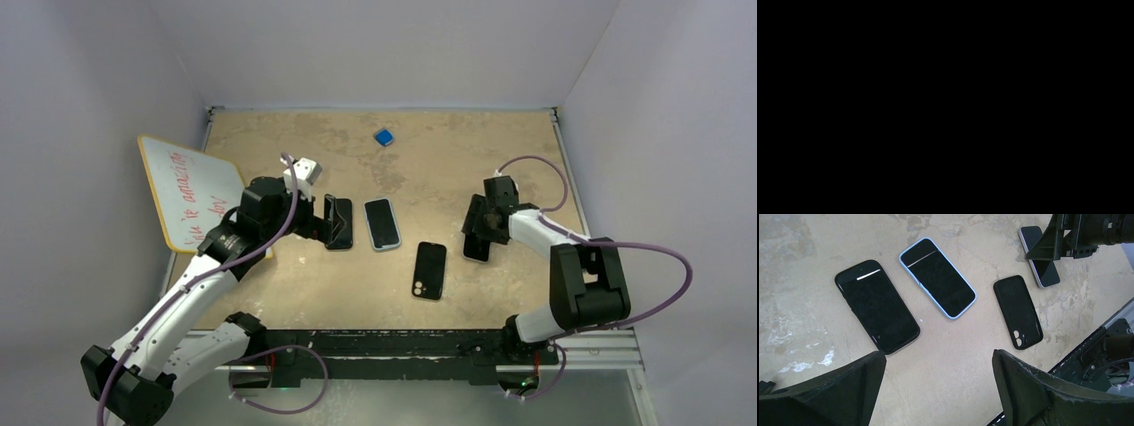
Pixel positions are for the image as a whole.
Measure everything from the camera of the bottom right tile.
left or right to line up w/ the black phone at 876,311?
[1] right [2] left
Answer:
2
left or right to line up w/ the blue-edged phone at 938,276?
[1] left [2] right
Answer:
1
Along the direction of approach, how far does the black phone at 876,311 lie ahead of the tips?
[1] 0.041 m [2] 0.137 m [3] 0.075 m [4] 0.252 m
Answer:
2
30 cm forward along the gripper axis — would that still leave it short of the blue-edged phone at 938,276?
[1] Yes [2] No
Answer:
2
